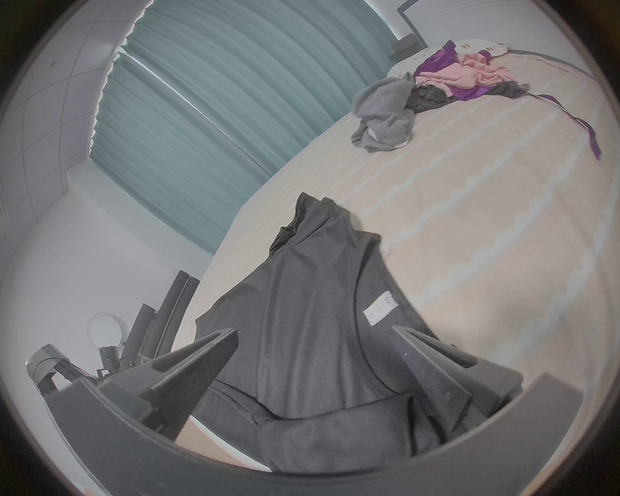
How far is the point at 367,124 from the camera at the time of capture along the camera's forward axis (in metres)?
0.311

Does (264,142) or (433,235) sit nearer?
(433,235)

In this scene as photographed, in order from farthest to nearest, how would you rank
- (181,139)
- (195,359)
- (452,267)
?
(181,139) > (452,267) > (195,359)

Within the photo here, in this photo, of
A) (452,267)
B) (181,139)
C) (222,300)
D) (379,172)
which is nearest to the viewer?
(452,267)

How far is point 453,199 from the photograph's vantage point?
150 millimetres

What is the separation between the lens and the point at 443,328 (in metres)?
0.101

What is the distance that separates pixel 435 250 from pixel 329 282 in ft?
0.409

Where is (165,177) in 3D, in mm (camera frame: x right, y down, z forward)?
(-1712, -833, 1507)

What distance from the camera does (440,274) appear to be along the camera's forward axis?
0.126 meters

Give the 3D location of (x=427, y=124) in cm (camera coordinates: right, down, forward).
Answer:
(24.9, -26.1, 25.7)

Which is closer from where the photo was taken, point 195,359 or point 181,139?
point 195,359

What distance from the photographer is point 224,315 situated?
1.193 feet

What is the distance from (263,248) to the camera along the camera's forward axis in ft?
1.421

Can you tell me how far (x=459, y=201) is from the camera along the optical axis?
14.3cm

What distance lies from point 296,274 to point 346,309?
0.111 meters

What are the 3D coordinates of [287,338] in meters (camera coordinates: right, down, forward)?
(-0.028, 0.116, 0.198)

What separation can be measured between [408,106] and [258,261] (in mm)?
560

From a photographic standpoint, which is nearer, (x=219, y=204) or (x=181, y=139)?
(x=181, y=139)

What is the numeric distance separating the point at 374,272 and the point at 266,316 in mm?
179

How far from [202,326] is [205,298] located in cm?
19.0

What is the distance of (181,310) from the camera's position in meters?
1.690

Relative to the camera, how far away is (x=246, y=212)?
1087 mm

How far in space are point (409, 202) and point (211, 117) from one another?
1799 millimetres
